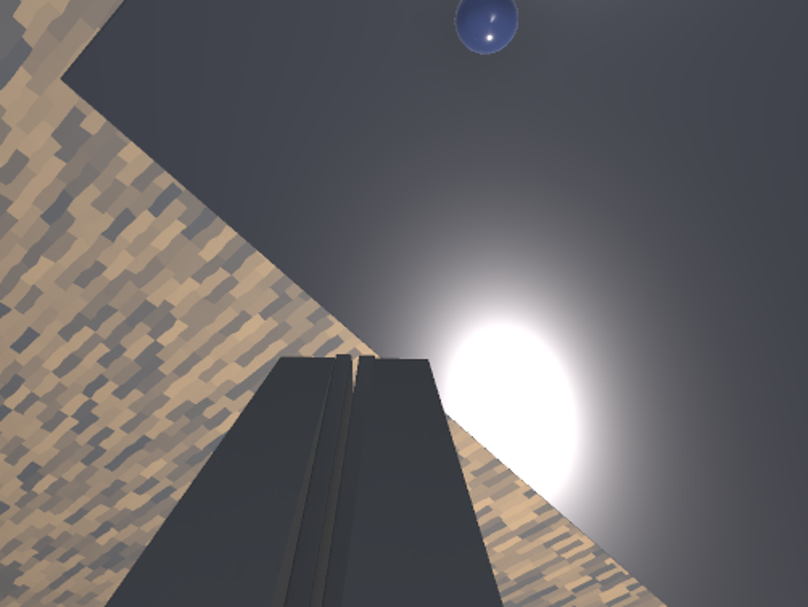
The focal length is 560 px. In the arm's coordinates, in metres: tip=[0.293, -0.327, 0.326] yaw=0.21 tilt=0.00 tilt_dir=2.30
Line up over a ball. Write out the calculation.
Ball: at (486, 20)
Going straight down, the gripper lands at: (407, 44)
Gap right in the picture ≈ 0.048 m
Gap up in the picture ≈ 0.020 m
Picture right, in the arm's axes = (cos(yaw), sin(yaw)) = (cos(0.21), sin(0.21)) = (0.978, 0.208)
Picture up, in the arm's axes = (-sin(yaw), cos(yaw)) = (-0.208, 0.978)
Move = gap right * picture right + gap up * picture up = 0.048 * (0.978, 0.208) + 0.020 * (-0.208, 0.978) = (0.043, 0.030) m
Goal = tip + move = (0.293, -0.327) + (0.043, 0.030) = (0.336, -0.297) m
Distance to move = sqrt(0.043^2 + 0.030^2) = 0.052 m
Lined up already (within 0.02 m)? 0.052 >= 0.02, so no
